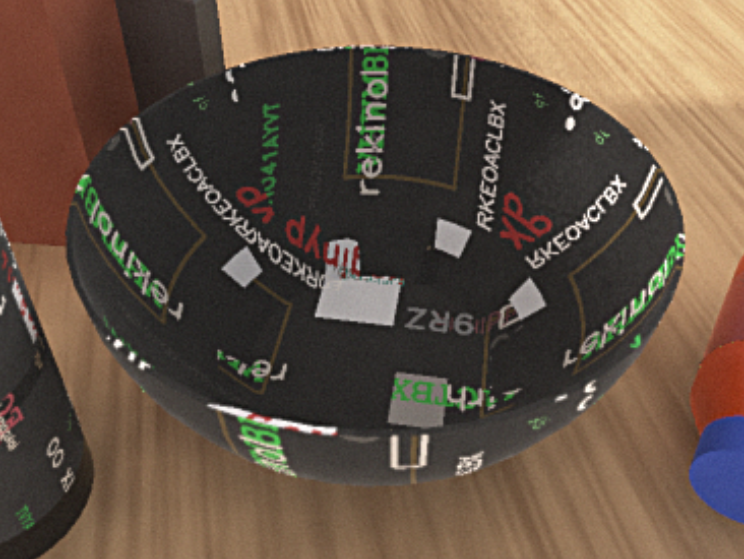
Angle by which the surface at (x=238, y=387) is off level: 46°
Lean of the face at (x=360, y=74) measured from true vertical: 10°
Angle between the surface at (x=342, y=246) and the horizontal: 46°
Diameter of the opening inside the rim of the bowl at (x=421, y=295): 17 cm
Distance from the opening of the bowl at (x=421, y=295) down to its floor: 7 cm
